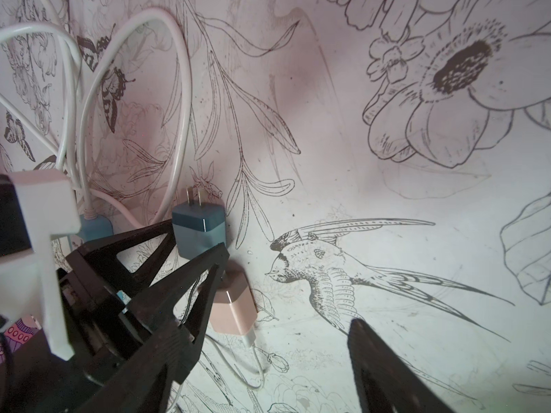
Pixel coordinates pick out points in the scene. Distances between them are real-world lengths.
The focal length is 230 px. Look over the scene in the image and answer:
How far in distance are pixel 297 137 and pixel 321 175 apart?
0.094 feet

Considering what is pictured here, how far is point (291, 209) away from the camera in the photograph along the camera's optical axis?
174 millimetres

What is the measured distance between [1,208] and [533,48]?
0.236m

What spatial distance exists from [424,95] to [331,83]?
0.158 ft

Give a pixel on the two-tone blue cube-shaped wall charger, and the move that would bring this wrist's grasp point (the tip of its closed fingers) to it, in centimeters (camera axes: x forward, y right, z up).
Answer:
(198, 229), offset (8.7, -5.7, 3.2)

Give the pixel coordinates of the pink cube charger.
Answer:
[231,307]

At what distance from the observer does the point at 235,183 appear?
189 mm

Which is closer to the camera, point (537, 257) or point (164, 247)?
point (537, 257)

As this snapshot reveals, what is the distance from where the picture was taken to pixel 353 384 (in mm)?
195

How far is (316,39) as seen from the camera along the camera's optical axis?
0.136 m

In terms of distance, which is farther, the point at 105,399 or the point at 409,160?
the point at 409,160

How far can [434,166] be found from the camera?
0.426 feet

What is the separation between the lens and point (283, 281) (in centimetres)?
19.6

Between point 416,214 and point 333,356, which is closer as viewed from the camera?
point 416,214

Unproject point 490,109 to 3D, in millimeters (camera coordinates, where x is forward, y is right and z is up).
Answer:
(114, 101, 42)

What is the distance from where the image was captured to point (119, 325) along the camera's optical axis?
138 millimetres

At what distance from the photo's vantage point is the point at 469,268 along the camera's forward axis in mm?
137

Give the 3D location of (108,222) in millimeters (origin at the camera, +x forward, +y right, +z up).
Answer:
(289, -216, -19)
